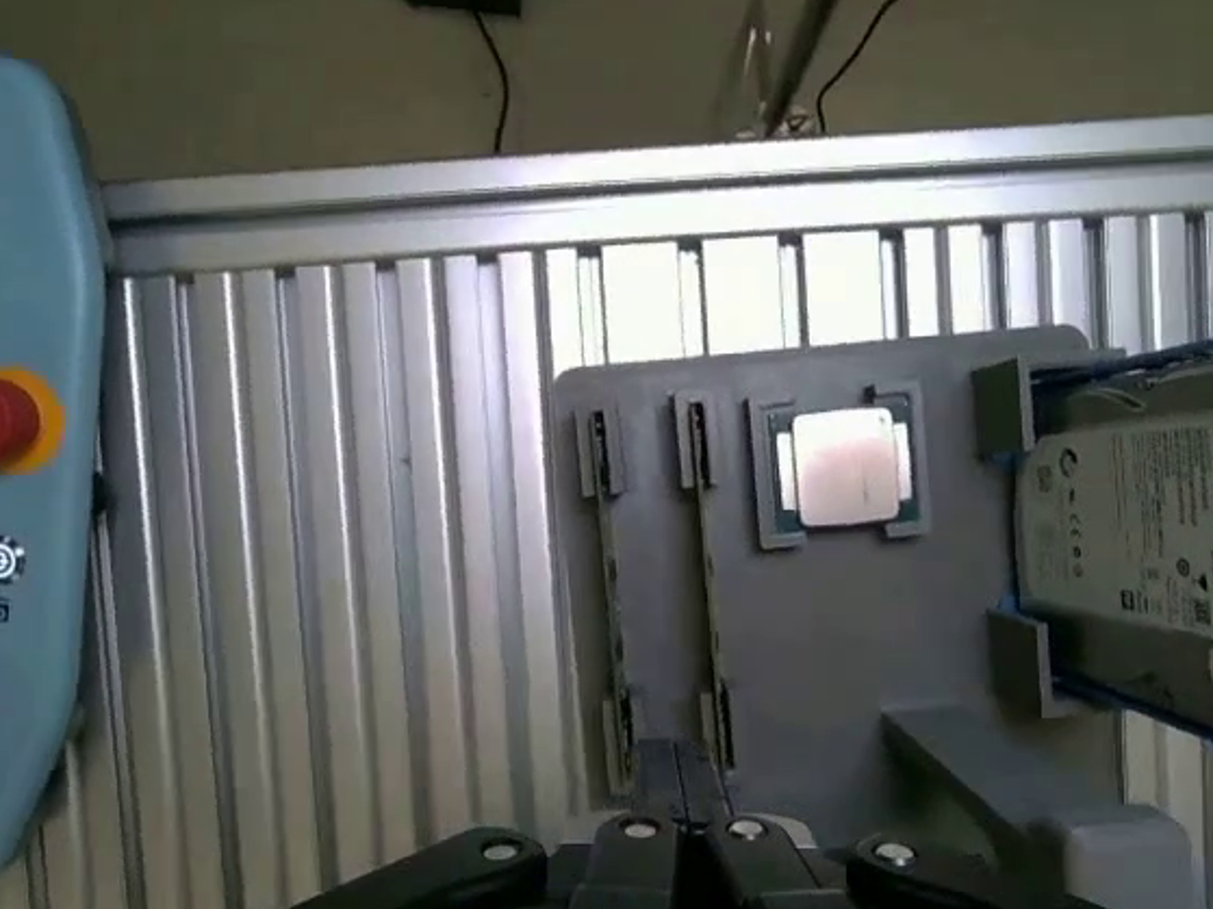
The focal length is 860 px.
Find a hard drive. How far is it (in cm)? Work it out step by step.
Position in the image: (1155, 504)
Edge pixels: (1156, 356), (1156, 712)
Size in pixels = 712 - 356 = 356 px
Actual size ≈ 10.5 cm
Distance from the camera = focal length × actual size / size in pixels = 860 × 10.5 / 356 = 25.4 cm
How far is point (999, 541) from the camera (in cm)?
33.0
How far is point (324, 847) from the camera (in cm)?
34.4
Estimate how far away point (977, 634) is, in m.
0.332
